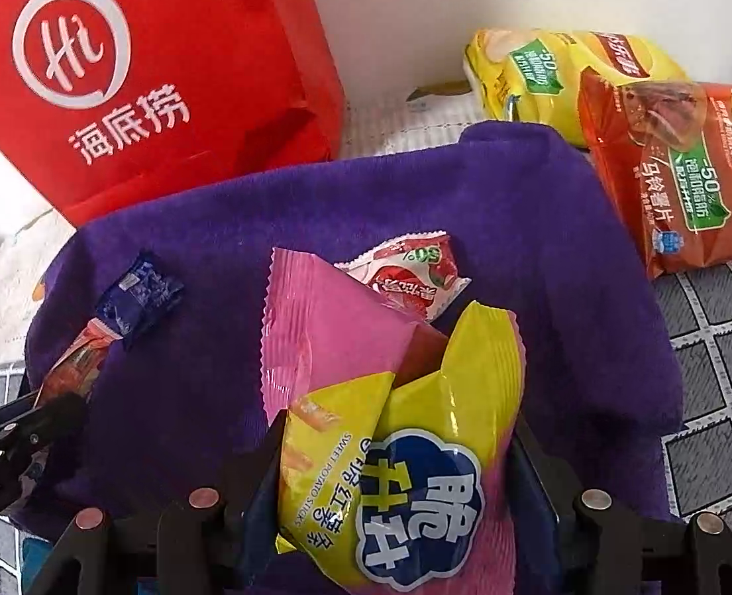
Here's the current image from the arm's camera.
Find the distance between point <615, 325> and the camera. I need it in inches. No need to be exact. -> Estimated at 5 inches.
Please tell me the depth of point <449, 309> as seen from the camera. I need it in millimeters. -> Estimated at 177 millimeters.
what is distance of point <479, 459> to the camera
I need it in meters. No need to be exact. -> Approximately 0.09 meters.
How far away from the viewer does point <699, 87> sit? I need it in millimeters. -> Looks like 141 millimeters.
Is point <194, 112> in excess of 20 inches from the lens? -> No
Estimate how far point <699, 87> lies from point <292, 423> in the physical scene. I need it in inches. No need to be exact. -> My estimate is 10 inches.
